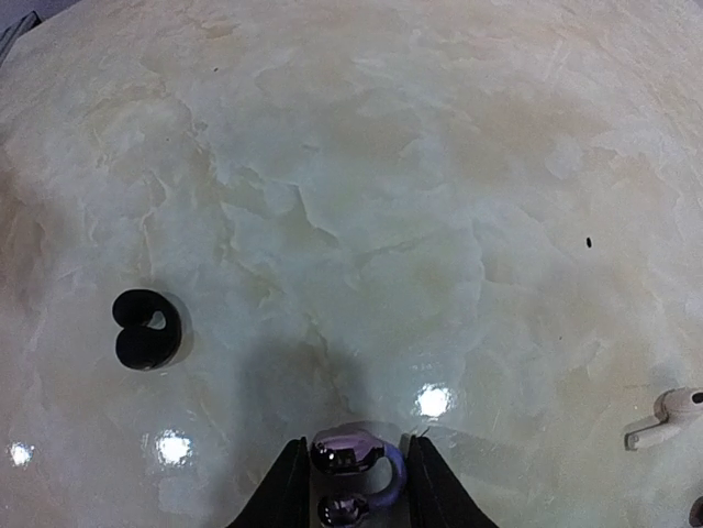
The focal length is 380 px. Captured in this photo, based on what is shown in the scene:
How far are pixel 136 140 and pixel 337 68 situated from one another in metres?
0.098

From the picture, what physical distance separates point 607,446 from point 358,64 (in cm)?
18.1

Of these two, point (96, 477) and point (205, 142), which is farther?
point (205, 142)

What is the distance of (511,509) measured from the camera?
88mm

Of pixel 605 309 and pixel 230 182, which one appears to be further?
pixel 230 182

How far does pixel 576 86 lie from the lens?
14.8 centimetres

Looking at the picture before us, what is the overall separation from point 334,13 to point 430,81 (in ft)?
0.249

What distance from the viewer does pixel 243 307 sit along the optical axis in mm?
115

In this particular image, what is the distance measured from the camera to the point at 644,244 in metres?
0.116

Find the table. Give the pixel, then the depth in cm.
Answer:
(385, 165), 13.3 cm

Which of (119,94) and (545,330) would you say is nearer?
(545,330)

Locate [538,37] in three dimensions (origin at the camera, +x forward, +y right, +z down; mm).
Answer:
(163, 102, -123)

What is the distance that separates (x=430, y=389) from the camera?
103 millimetres

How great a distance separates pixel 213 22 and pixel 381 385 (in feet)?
0.697

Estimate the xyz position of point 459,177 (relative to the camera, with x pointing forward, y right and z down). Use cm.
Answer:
(13.0, 3.8, -3.1)

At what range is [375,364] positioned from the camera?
10.7 centimetres

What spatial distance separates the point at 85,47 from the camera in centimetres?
19.0

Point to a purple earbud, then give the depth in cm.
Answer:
(354, 457), 8.5 cm

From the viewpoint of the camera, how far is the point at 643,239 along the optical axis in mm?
117
